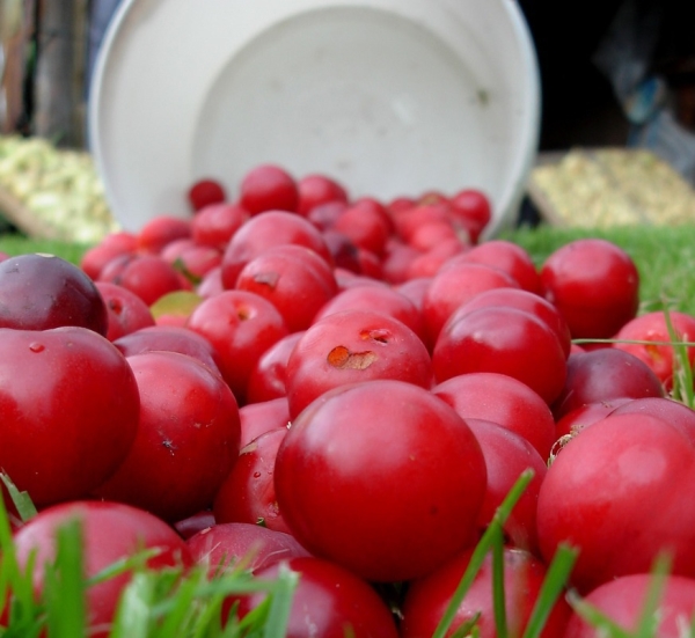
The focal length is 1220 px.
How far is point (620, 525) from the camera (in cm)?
19.2
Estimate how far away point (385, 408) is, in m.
0.197
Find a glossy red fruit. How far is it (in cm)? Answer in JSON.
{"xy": [374, 475], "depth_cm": 19.3}
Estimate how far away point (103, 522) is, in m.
0.187
